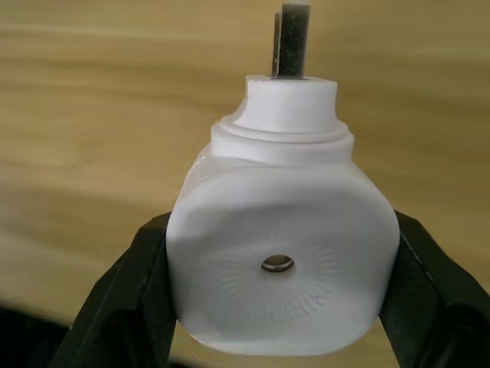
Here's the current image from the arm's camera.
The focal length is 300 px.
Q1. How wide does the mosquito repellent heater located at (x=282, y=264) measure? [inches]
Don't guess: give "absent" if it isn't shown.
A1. 2.1

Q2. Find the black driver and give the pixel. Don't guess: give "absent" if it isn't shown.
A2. absent

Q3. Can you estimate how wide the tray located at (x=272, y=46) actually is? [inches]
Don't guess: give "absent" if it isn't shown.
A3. absent

